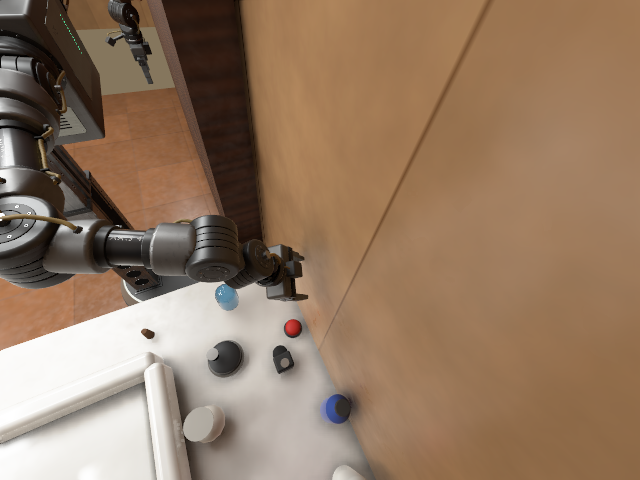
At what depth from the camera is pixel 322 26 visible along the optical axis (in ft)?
0.97

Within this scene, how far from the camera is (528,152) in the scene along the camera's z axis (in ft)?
0.50

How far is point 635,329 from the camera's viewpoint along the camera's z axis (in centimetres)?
13.4

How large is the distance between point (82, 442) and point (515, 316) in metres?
1.01

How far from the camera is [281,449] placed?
73.6cm

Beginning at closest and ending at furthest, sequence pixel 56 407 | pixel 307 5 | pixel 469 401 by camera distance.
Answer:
pixel 469 401 < pixel 307 5 < pixel 56 407

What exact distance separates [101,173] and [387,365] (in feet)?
8.95

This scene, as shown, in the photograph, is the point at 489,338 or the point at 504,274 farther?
the point at 489,338

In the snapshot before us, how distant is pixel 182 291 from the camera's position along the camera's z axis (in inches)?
37.55

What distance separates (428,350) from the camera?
30.5 centimetres

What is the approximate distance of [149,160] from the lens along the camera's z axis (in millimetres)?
2344

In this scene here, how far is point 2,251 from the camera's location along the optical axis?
30.4 centimetres

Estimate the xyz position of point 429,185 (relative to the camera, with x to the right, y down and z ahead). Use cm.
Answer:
(9.4, -4.7, 22.7)

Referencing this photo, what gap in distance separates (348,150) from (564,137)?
0.22m

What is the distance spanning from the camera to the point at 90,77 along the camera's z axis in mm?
754

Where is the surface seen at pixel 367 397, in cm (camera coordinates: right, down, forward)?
(10.2, 33.7, 56.5)

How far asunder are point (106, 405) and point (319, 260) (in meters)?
0.73

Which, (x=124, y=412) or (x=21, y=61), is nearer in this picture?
(x=21, y=61)

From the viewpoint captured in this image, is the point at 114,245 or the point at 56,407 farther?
the point at 56,407

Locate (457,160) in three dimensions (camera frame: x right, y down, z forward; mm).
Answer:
(101, -59, 195)

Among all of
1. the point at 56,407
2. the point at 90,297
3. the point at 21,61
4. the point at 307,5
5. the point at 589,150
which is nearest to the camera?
the point at 589,150

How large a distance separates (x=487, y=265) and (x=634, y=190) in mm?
92

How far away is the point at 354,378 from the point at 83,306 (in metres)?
1.81
